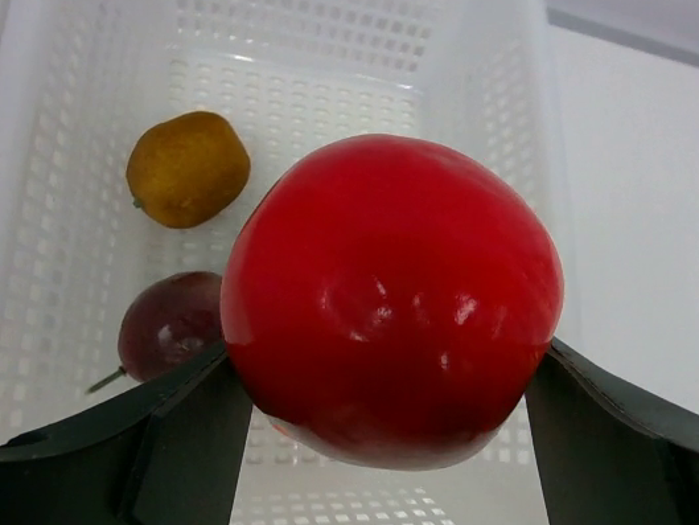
does the dark maroon fruit seen at column 169, row 328 exceed 10 centimeters in distance from the camera
Yes.
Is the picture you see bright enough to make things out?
Yes, the scene is well lit, though the image is a little soft.
Find the distance between the red fruit seen at column 391, row 296 and the brownish-orange fruit seen at column 189, row 169. Answer in a sentence.
Measured in 3D, the distance from the red fruit seen at column 391, row 296 to the brownish-orange fruit seen at column 189, row 169 is 21.3 centimeters.
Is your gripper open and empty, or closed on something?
It is closed on a big, shiny red object, with a finger on either side.
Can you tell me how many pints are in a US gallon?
Eight pints
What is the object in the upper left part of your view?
It is a rounded, brownish-orange fruit, which may be artificial.
How far is point column 333, row 508 from me, looking through this camera? Answer in a sentence.
The estimated depth of point column 333, row 508 from the camera is 26.9 centimeters.
Quick one: depth of the red fruit seen at column 391, row 296? Answer in a sentence.
Along the camera's viewing axis, the red fruit seen at column 391, row 296 is 9.5 centimeters out.
